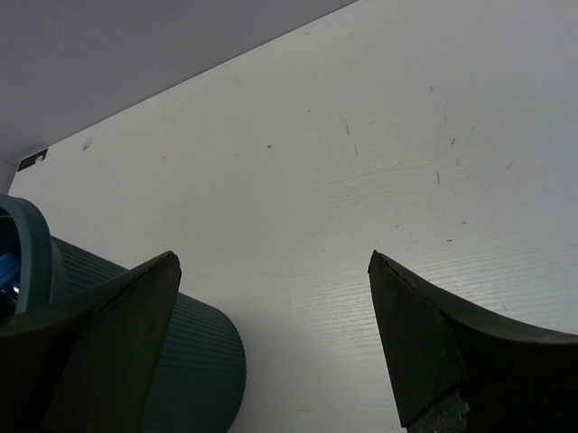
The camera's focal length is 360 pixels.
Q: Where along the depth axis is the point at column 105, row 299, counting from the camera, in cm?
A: Around 9.2 cm
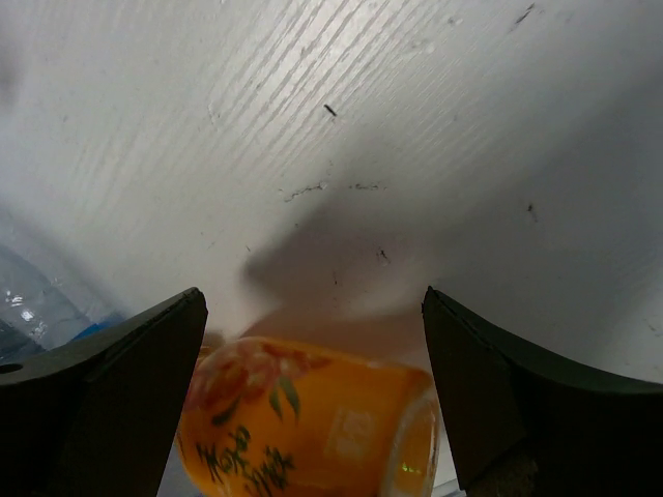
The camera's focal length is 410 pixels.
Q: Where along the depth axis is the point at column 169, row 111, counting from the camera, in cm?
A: Around 14.3 cm
